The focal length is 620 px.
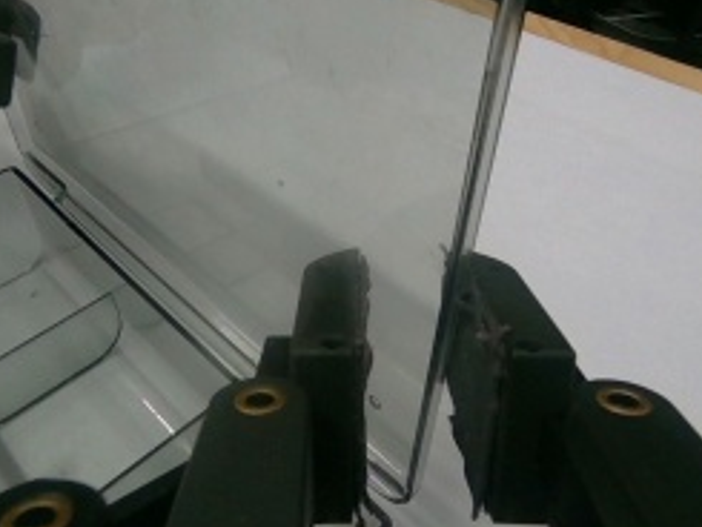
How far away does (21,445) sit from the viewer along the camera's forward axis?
0.607ft

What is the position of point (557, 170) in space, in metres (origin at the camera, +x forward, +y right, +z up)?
(0.289, 0.095, 0.043)

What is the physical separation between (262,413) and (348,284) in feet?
0.095

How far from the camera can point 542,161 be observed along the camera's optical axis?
0.294 m

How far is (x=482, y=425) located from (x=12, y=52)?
0.562ft

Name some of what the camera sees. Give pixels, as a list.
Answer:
- lid [285,121]

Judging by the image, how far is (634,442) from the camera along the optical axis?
66 millimetres

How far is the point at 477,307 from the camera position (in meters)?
0.087

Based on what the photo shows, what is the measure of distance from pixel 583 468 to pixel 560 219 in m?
0.212

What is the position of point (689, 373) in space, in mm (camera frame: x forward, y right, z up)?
(207, 113, -37)

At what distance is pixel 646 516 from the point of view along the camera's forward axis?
56mm

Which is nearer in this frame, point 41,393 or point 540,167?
point 41,393

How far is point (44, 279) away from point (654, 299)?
0.231 m

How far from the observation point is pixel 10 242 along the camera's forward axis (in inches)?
8.96

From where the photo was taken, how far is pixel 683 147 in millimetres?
301

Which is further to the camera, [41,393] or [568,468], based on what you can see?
[41,393]

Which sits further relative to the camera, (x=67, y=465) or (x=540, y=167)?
(x=540, y=167)

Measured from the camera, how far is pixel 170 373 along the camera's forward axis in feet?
0.672
